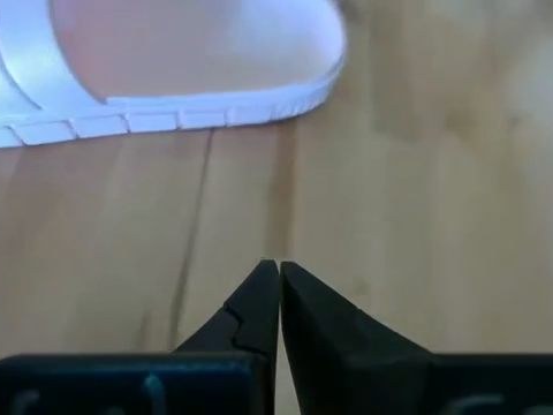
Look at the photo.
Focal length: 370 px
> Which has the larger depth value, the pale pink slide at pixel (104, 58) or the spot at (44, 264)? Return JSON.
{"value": "pale pink slide at pixel (104, 58)"}
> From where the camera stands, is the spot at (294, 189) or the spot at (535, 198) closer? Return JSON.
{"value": "spot at (294, 189)"}
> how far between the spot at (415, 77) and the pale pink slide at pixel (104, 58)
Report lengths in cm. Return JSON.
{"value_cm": 18.5}
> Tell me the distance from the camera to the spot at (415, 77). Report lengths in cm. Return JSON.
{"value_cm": 24.2}
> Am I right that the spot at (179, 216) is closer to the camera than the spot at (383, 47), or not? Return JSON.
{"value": true}
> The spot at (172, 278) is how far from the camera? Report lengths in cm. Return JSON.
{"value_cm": 15.9}
